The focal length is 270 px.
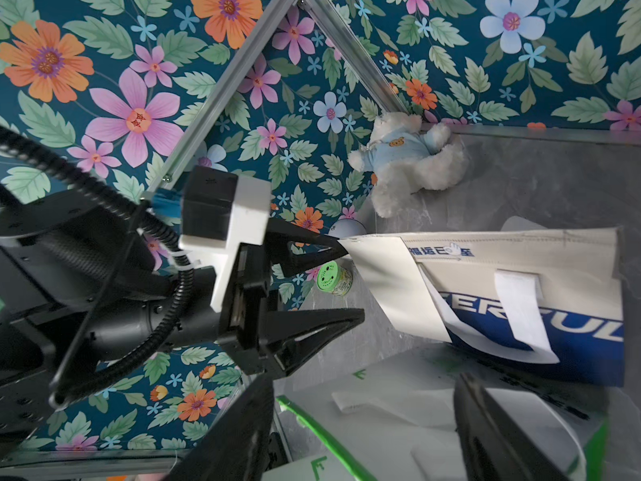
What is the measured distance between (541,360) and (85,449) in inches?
36.86

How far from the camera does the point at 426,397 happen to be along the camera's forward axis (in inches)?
8.83

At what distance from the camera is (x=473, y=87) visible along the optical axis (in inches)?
17.47

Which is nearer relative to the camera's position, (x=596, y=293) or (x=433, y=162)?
(x=596, y=293)

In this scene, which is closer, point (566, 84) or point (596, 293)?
point (596, 293)

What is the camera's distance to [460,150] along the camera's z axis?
433 mm

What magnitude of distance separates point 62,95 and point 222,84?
236 millimetres

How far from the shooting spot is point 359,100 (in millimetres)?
660

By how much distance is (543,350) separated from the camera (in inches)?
7.80

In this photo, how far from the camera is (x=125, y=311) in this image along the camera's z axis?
0.219 metres

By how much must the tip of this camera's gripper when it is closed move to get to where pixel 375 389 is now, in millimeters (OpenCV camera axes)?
(38, 79, 150)

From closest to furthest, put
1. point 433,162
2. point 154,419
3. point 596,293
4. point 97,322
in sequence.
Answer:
1. point 596,293
2. point 97,322
3. point 433,162
4. point 154,419

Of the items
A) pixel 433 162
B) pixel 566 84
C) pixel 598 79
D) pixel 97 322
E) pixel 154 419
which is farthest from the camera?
pixel 154 419

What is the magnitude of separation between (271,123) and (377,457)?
593 millimetres

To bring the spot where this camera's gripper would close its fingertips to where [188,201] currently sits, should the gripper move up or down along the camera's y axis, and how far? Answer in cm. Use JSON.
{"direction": "up", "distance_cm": 6.8}

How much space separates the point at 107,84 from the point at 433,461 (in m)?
0.650

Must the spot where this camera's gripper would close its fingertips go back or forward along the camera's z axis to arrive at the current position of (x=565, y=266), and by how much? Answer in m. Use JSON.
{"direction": "forward", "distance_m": 0.039}

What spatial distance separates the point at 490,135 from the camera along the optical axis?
1.578 feet

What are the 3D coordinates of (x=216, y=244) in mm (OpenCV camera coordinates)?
(-60, 2, 169)

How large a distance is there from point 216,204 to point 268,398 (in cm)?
10.3

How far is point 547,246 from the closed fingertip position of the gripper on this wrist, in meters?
0.125

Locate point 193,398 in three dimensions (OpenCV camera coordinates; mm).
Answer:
(-326, 386, 770)

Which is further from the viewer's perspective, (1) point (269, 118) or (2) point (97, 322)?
(1) point (269, 118)

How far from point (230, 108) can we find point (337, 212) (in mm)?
344

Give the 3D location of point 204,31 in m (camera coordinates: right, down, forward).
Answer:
(-0.204, -0.350, 0.507)

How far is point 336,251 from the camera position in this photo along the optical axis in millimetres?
257

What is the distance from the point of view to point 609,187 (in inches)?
12.31
